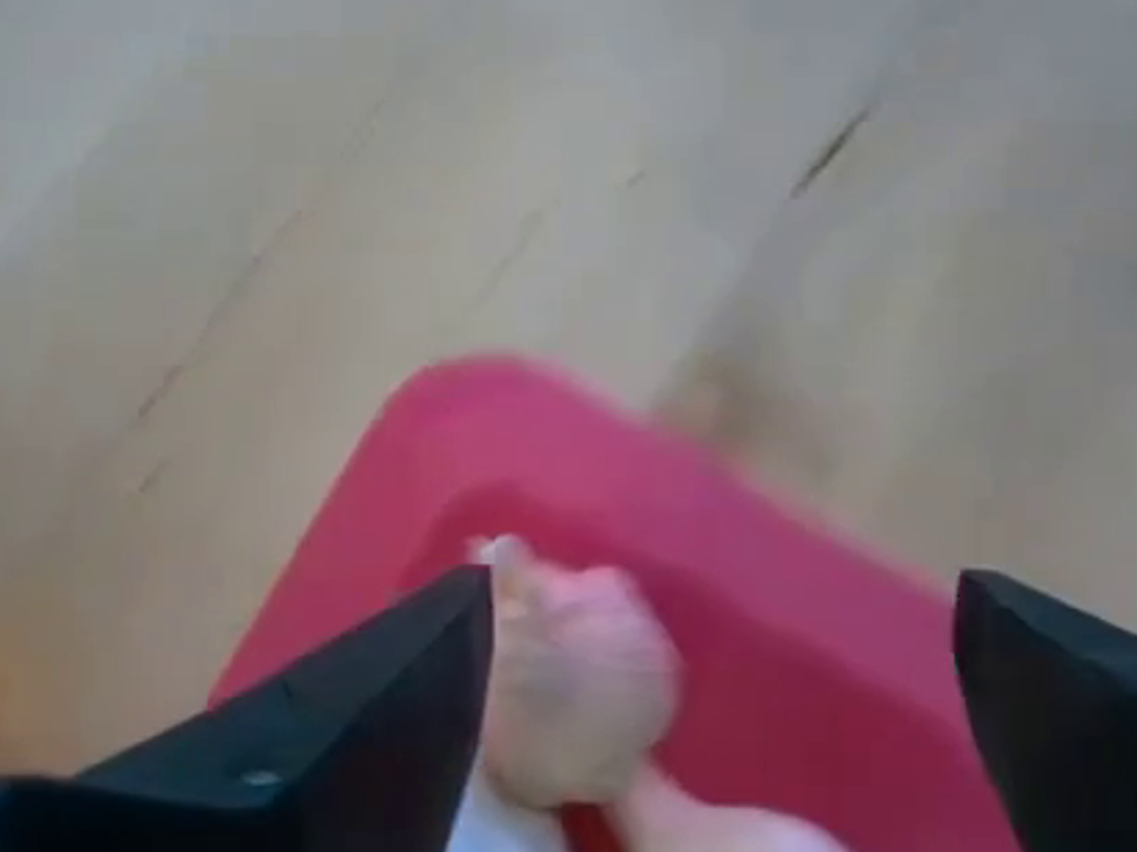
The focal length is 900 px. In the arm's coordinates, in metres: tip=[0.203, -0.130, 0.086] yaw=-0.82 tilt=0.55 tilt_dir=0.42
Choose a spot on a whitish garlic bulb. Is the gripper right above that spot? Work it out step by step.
Whitish garlic bulb: at (571, 690)
Where the gripper would land: (577, 607)
Gap right in the image ≈ -0.007 m
Gap up in the image ≈ -0.016 m
Image right, in the arm's axes = (cos(yaw), sin(yaw)) = (cos(-0.82), sin(-0.82)) = (0.682, -0.731)
Image up, in the arm's axes = (-sin(yaw), cos(yaw)) = (0.731, 0.682)
Move = gap right × image right + gap up × image up = -0.007 × (0.682, -0.731) + (-0.016) × (0.731, 0.682) = (-0.016, -0.006) m
Goal = tip + move = (0.203, -0.130) + (-0.016, -0.006) = (0.187, -0.136) m
Distance to move = √((-0.016)² + (-0.006)²) = 0.017 m
Lined up (within 0.02 m)? 0.017 < 0.02, so yes
